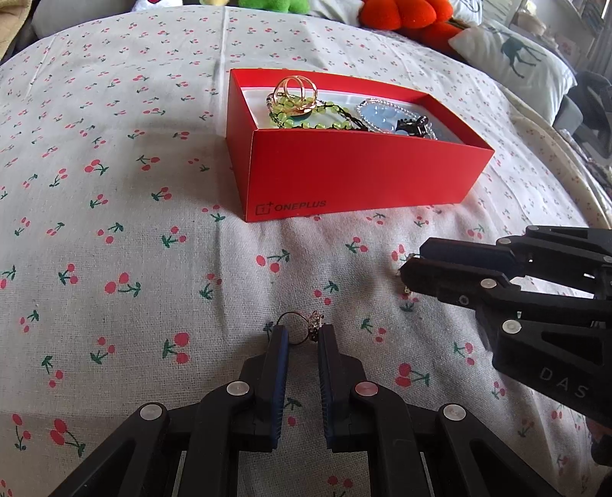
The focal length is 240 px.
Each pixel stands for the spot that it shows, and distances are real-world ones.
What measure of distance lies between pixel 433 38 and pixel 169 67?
2.683 ft

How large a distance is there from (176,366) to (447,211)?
20.5 cm

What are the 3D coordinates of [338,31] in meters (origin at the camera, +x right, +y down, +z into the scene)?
(0.056, -0.389, 0.364)

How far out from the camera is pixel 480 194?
0.22 metres

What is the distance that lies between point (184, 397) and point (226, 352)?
2.6 centimetres

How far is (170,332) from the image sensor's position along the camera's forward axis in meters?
0.10

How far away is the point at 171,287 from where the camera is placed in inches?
4.55

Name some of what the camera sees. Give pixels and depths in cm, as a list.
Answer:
- red box [356, 153]: 13.6 cm
- cherry bedsheet [115, 229]: 12.1 cm

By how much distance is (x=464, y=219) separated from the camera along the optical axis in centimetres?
19.6

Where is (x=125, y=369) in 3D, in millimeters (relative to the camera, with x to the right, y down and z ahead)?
(-74, 46, 90)

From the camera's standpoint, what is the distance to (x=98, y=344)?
3.61 inches

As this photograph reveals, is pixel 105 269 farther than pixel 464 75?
No

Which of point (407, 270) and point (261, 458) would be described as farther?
point (407, 270)

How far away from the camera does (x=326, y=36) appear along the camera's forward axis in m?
0.35

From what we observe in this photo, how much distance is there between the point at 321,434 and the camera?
9.4 cm

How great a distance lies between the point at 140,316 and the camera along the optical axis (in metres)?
0.10

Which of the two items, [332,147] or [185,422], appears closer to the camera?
[185,422]

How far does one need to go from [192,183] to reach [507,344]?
6.72 inches
